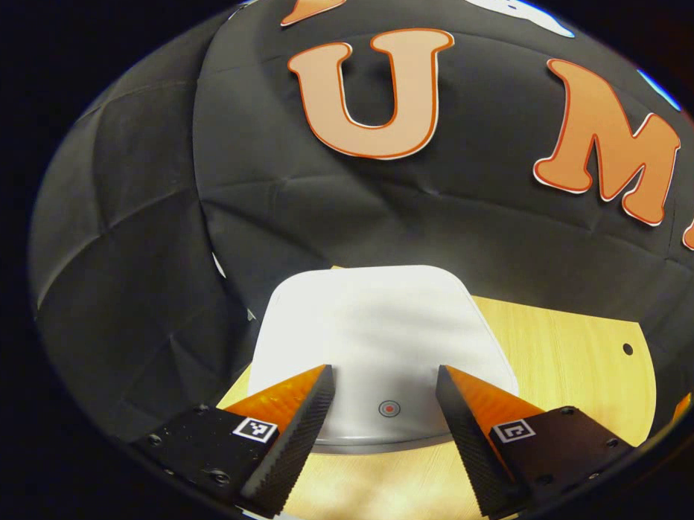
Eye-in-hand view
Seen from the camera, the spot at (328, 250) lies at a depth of 75 centimetres.
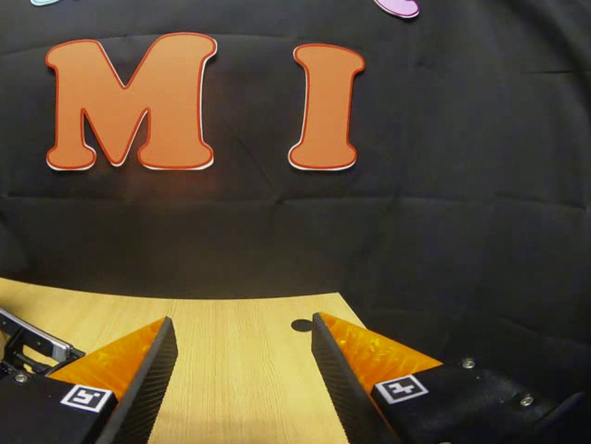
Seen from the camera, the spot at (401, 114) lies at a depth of 62 centimetres.
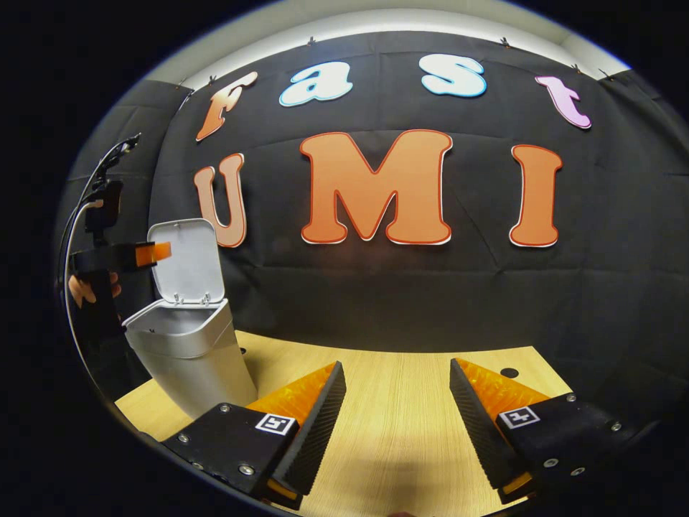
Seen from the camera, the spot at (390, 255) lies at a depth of 53 centimetres.
